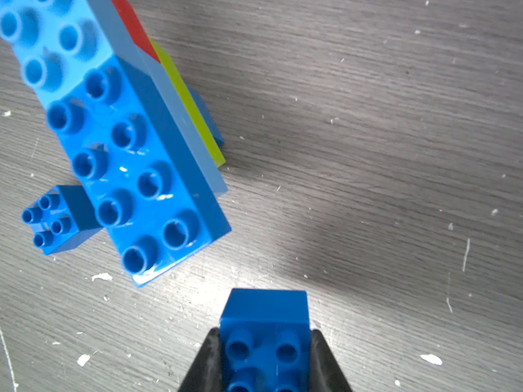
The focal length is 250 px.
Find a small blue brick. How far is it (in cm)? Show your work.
Position in the image: (265, 328)
Endpoints: (221, 347), (309, 349)
Span in pixels = √((309 - 221)² + (349 - 347)²) = 88 px
Actual span ≈ 2.9 cm
Distance = focal length × actual span / span in pixels = 250 × 2.9 / 88 = 8.2 cm
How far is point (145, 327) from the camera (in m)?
0.17
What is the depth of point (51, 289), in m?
0.18
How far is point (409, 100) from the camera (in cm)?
13.2
